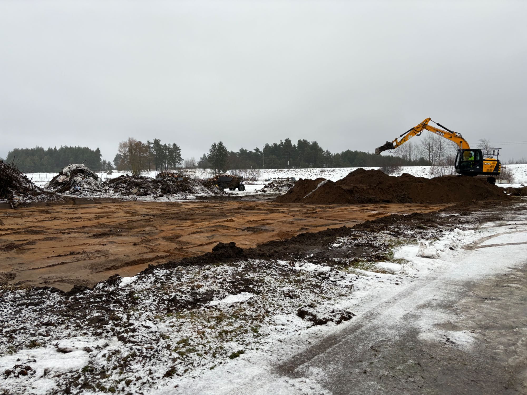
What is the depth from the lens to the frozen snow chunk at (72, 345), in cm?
221.5
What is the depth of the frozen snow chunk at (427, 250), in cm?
490.2
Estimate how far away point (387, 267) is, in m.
4.355
